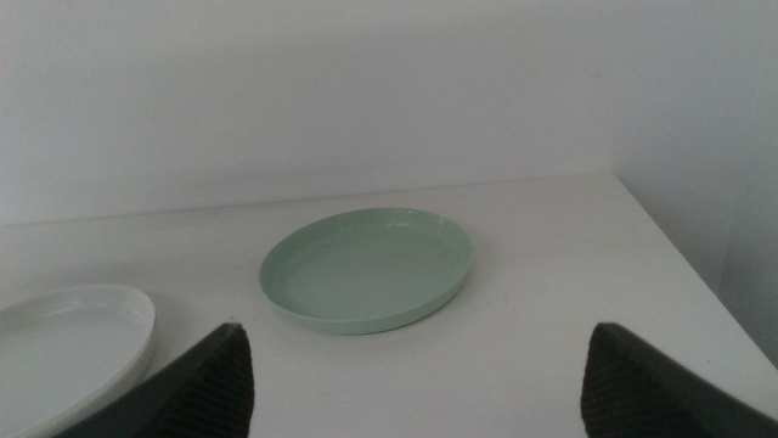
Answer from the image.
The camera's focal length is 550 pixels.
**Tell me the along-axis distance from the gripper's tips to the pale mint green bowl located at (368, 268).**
The remaining forward travel before the fingers are even with the pale mint green bowl located at (368, 268) is 0.343 m.

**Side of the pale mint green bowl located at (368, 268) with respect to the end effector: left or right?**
To line up with the pale mint green bowl located at (368, 268), the gripper must shift left.

